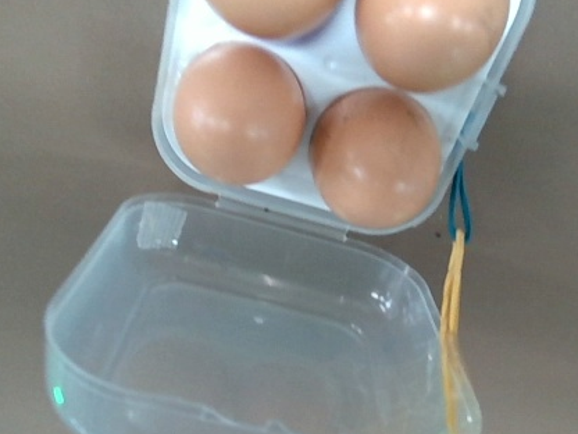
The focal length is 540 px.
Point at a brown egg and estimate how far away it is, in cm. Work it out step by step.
Pixel: (434, 7)
Edges: (357, 21), (506, 21)
Size in pixels = 506 − 357 = 149 px
Physical size ≈ 4.0 cm
Distance = focal length × physical size / size in pixels = 540 × 4.0 / 149 = 14.5 cm
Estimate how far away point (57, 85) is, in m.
0.205
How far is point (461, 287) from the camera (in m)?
0.254
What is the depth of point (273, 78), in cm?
16.2
